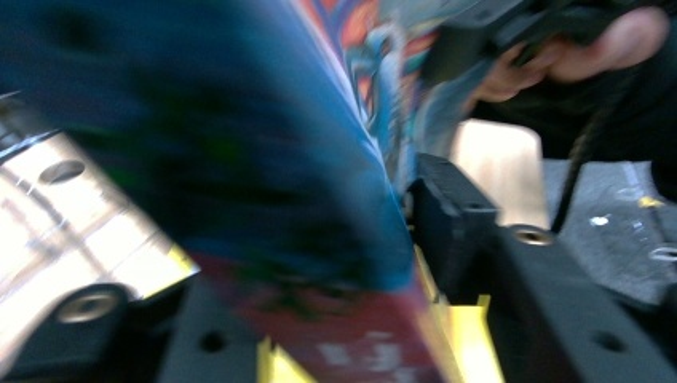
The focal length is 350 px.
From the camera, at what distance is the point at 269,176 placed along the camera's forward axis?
45 millimetres

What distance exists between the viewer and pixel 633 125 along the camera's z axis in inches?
9.97

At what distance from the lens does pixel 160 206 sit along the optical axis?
0.045 m

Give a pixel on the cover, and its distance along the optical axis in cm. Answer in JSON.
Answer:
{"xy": [304, 198], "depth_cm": 4.7}

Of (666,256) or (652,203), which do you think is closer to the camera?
(666,256)

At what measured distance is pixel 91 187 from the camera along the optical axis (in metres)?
0.373

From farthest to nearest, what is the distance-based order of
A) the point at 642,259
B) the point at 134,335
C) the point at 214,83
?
the point at 642,259, the point at 134,335, the point at 214,83

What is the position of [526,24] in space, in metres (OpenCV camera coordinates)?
(0.059, -0.053, 0.109)

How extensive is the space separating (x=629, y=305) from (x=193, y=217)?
0.075 metres

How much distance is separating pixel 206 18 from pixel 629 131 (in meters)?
0.325

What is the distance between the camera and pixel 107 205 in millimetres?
352

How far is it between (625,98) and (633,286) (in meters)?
1.022

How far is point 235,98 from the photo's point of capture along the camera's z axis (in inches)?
1.51

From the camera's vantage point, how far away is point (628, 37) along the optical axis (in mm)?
119

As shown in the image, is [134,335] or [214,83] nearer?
[214,83]

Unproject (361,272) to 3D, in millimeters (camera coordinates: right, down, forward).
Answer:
(4, 13, 56)

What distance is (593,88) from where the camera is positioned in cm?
20.6

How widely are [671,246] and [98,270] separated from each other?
144.9cm
